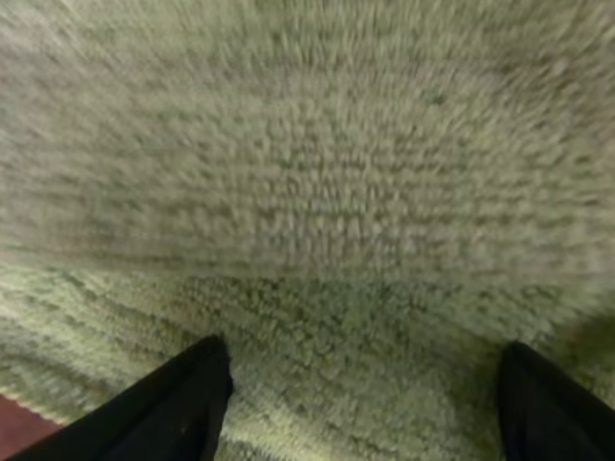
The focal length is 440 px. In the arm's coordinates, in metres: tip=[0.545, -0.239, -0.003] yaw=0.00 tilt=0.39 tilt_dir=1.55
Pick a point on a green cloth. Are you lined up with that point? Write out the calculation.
Green cloth: pixel (375, 171)
Going straight down, the gripper lands at: (360, 376)
Gap right in the image ≈ 0.002 m
Gap up in the image ≈ 0.043 m
Image right, in the arm's axes = (cos(yaw), sin(yaw)) = (cos(0.00), sin(0.00)) = (1.000, 0.000)
Image up, in the arm's axes = (-sin(yaw), cos(yaw)) = (0.000, 1.000)
Move = gap right × image right + gap up × image up = 0.002 × (1.000, 0.000) + 0.043 × (0.000, 1.000) = (0.002, 0.043) m
New position = tip + move = (0.545, -0.239) + (0.002, 0.043) = (0.547, -0.196) m
Distance to move = √(0.002² + 0.043²) = 0.043 m
Lined up (within 0.02 m)? 0.043 ≥ 0.02, so no
